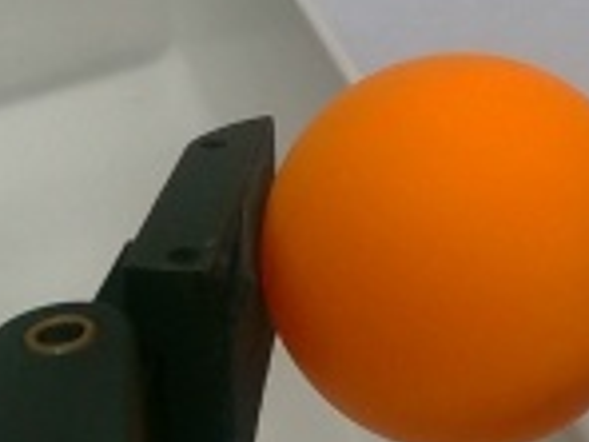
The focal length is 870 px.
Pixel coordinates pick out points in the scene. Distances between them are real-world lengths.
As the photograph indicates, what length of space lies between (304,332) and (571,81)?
225 millimetres

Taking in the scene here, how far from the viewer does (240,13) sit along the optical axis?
0.207 meters

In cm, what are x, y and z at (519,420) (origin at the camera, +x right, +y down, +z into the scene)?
(2.2, 1.9, 8.2)

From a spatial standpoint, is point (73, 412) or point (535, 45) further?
point (535, 45)

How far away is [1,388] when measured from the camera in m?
0.067

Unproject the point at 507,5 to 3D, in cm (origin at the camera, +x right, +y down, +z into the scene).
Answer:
(7.6, -7.7, 30.0)

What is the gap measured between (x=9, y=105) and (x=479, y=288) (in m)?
0.218

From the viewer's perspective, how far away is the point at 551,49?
29.0 cm

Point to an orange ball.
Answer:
(463, 248)

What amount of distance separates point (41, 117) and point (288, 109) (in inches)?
3.89

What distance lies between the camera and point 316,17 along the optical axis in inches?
6.51

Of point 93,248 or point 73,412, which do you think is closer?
point 73,412

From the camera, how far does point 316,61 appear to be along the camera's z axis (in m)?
0.170

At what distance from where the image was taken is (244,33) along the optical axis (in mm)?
210

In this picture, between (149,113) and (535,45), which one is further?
(535,45)

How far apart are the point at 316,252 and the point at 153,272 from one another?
0.016 meters

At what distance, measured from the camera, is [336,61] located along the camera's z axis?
16.1cm

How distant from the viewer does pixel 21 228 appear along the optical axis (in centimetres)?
24.7
